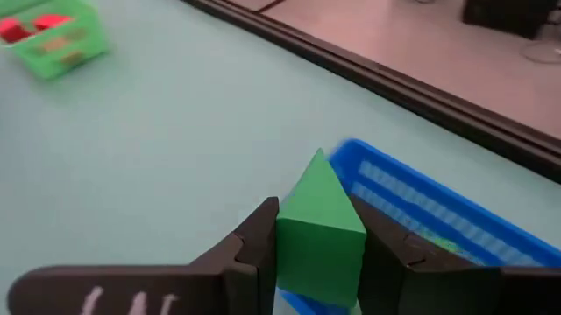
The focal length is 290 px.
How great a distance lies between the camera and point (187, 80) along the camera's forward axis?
34.2cm

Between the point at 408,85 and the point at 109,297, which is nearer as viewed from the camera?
the point at 109,297

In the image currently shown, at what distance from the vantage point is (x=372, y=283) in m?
0.075

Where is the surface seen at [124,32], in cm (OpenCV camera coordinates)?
(-23.5, -18.7, 41.9)

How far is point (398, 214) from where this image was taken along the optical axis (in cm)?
20.2

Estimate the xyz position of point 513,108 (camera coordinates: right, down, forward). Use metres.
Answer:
(1.117, -0.244, 1.363)

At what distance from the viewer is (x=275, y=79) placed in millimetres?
333

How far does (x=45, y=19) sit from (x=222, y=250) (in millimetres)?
494

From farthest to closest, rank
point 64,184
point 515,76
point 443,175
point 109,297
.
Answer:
1. point 515,76
2. point 64,184
3. point 443,175
4. point 109,297

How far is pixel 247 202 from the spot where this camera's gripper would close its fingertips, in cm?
13.5

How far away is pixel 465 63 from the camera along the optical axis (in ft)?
5.232

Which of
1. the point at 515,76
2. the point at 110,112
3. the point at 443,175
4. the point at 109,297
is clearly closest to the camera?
the point at 109,297

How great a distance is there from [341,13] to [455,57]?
0.843m

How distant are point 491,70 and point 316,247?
1.915m

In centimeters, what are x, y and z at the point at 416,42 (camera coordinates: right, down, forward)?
(83.5, -72.2, 175.6)

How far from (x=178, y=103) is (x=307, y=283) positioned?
280 mm

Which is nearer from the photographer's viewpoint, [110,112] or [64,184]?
[64,184]

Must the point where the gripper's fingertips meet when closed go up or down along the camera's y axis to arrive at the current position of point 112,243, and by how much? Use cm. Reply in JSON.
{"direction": "down", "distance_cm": 4.9}

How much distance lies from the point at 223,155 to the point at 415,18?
2.141m

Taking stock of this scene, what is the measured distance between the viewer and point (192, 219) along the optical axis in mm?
231

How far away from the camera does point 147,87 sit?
339 millimetres

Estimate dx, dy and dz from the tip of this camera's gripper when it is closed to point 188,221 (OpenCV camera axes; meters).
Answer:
(-0.087, 0.033, 0.121)

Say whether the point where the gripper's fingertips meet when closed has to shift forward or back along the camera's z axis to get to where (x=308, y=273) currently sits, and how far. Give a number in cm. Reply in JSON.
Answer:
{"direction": "back", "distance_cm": 2.3}

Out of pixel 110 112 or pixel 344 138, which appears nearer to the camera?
pixel 344 138

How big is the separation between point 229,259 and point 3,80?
1.568 ft

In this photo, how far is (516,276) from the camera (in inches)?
1.36

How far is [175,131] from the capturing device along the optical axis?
0.293 meters
